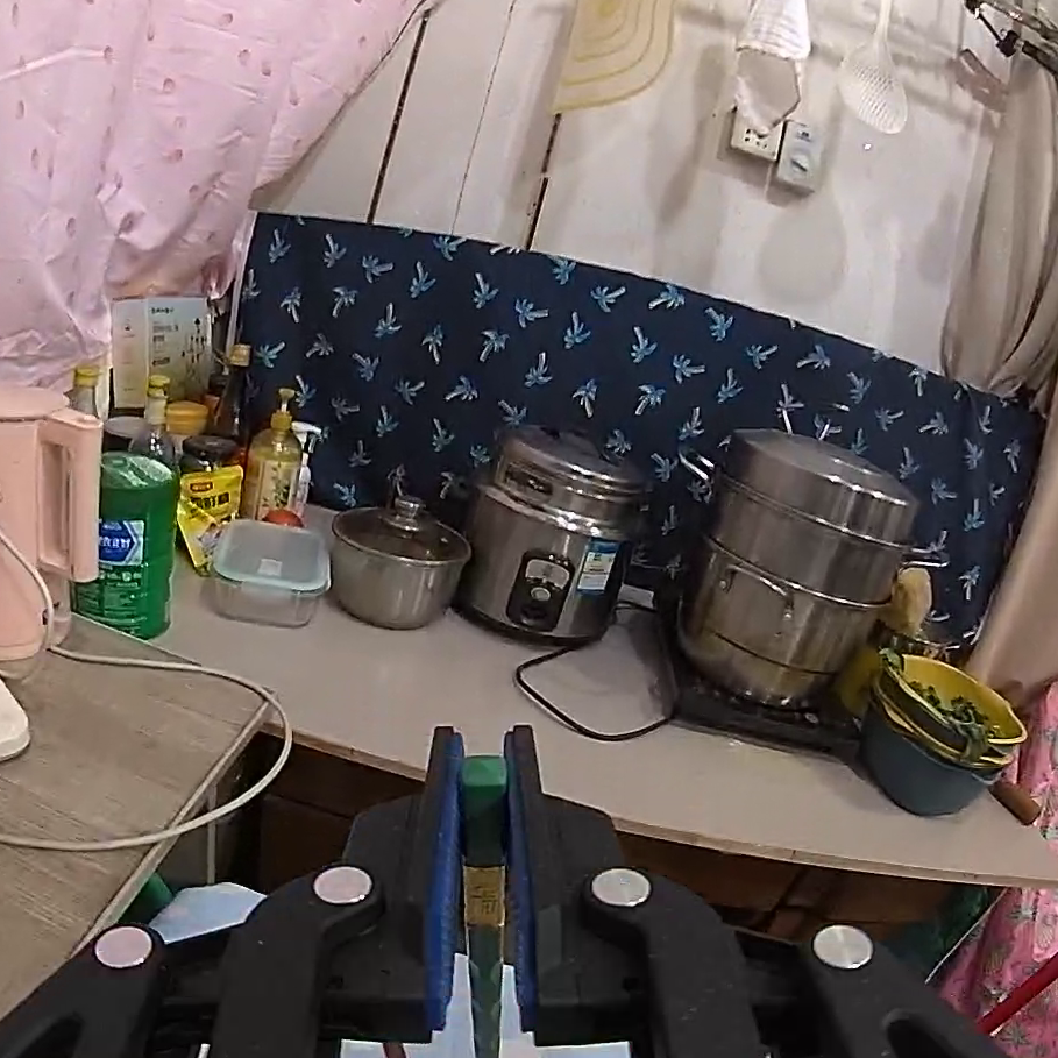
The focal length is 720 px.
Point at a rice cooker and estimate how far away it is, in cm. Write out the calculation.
Pixel: (554, 516)
Endpoints: (469, 512), (629, 558)
Span in pixels = √((629 - 469)² + (558 - 512)²) = 166 px
Actual span ≈ 22.5 cm
Depth = focal length · actual span / span in pixels = 720 · 22.5 / 166 = 97.6 cm
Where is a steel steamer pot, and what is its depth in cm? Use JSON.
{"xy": [794, 568], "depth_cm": 80.1}
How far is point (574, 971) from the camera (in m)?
0.07
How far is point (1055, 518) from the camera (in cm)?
92.7
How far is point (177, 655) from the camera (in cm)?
73.7
